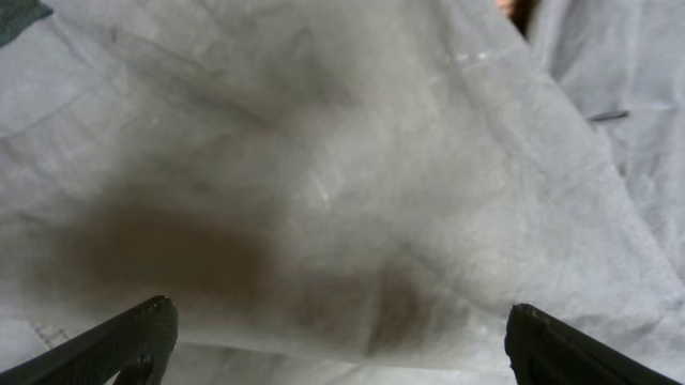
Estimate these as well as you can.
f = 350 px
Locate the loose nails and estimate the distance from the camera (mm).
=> not found
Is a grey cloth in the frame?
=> yep
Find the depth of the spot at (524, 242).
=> 182 mm
